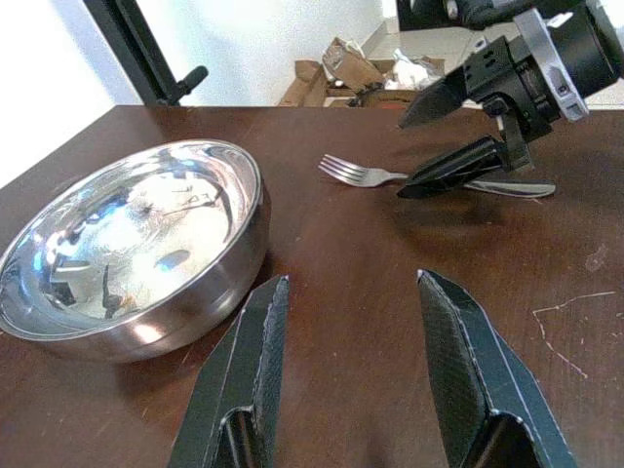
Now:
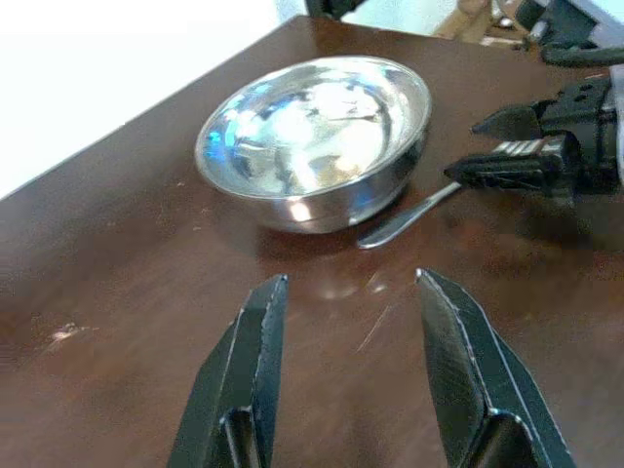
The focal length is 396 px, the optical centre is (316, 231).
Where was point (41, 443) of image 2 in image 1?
out of view
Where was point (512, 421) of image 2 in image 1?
on the gripper
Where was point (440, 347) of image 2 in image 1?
on the gripper
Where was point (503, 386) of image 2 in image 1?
on the gripper
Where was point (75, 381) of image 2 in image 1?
out of view
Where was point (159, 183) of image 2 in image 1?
out of view
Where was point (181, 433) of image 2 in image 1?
on the gripper
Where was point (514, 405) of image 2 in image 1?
on the gripper
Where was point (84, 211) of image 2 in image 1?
out of view
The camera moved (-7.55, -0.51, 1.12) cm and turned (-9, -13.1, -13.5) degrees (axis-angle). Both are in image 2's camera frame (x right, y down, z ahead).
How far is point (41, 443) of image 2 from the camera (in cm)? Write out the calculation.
In image 1: out of view, so can't triangulate
Depth ~ 23.0 cm
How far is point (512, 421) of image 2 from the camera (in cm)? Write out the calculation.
In image 1: it moves with the camera, so can't triangulate
Depth ~ 6.3 cm
